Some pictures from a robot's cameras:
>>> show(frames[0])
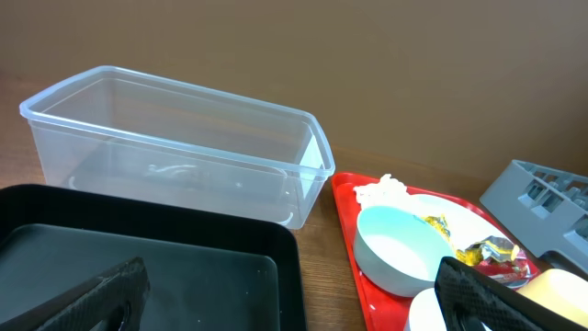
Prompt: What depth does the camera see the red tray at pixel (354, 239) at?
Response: 35.2 cm

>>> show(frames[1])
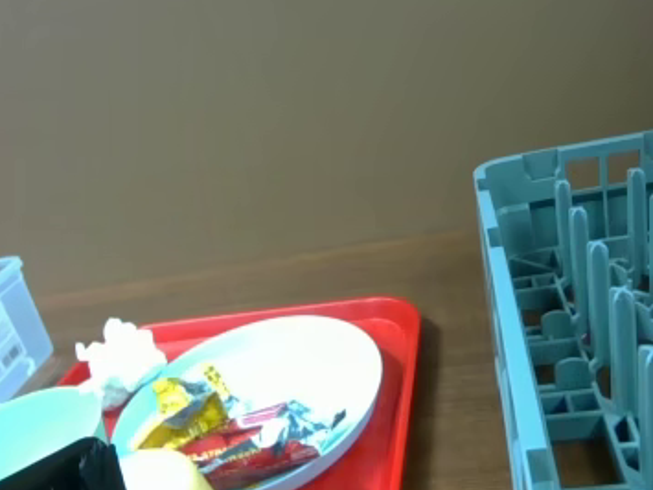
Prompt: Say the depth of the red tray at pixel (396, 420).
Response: 37.1 cm

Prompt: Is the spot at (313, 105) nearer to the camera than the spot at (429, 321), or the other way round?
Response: The spot at (429, 321)

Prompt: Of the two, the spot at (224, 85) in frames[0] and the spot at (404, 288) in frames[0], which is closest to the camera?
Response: The spot at (404, 288) in frames[0]

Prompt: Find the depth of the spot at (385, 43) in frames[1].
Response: 55.5 cm

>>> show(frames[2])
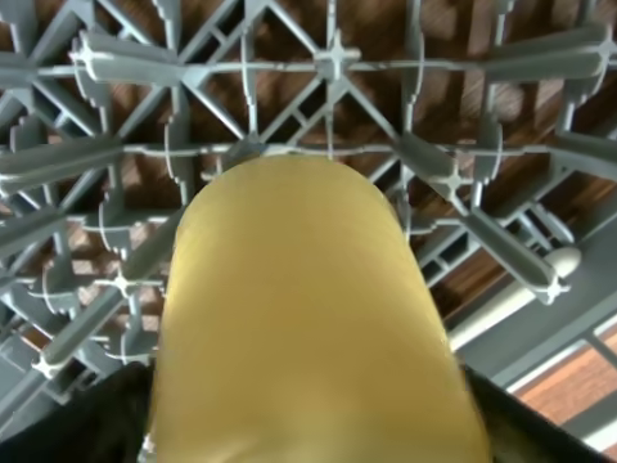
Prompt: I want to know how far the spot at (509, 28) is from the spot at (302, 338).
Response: 19.5 cm

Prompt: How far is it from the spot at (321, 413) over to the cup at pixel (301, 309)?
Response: 1.9 cm

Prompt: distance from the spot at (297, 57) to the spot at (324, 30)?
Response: 1.7 cm

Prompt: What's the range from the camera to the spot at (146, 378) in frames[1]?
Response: 44.4 cm

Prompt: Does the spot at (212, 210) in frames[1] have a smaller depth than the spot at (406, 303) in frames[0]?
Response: No

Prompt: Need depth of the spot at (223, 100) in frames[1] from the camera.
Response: 60.6 cm

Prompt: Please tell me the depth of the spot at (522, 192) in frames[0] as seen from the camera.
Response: 53.0 cm

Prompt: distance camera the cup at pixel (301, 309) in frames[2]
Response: 7.6 cm

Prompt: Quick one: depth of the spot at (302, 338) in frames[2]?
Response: 7.1 cm

